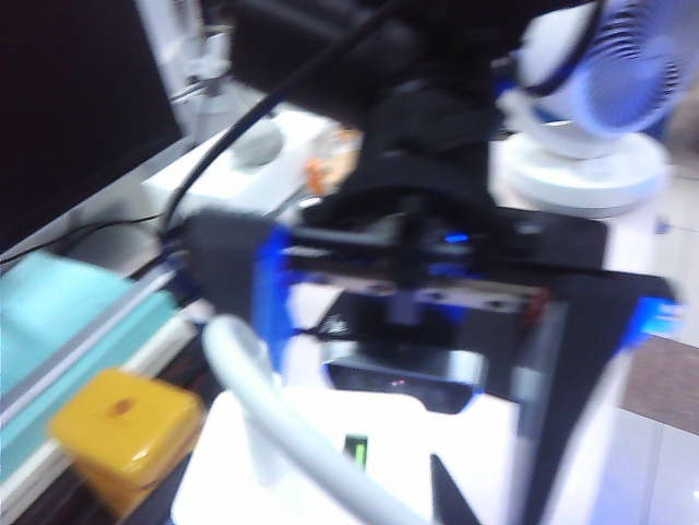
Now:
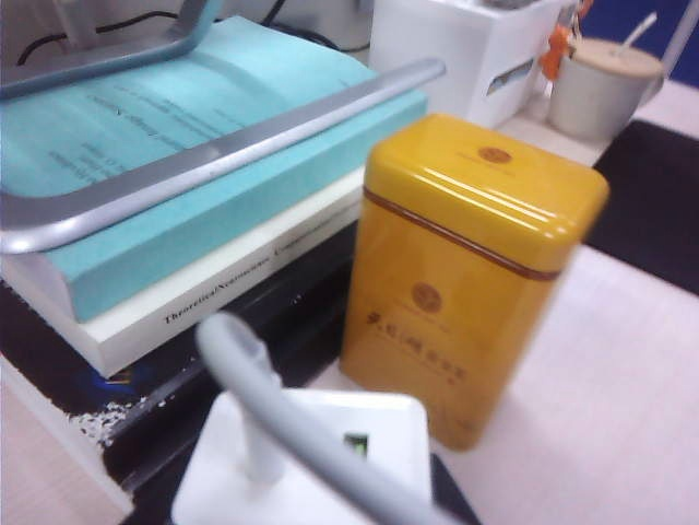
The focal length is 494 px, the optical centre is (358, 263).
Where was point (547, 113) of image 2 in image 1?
hidden
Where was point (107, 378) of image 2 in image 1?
out of view
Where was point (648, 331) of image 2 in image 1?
hidden
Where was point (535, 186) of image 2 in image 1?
[133, 432]
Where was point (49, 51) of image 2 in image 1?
out of view
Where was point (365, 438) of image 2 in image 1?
moved
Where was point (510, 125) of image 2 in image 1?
hidden
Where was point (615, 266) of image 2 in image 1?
hidden
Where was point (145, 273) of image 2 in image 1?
out of view
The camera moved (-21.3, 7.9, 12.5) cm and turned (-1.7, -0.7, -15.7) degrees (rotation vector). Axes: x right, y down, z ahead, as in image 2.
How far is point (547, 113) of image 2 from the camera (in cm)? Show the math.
Match in image 1: hidden, so can't triangulate
Estimated depth ≈ 56.3 cm
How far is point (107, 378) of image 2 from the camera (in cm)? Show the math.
Match in image 1: out of view, so can't triangulate
Estimated depth ≈ 19.3 cm
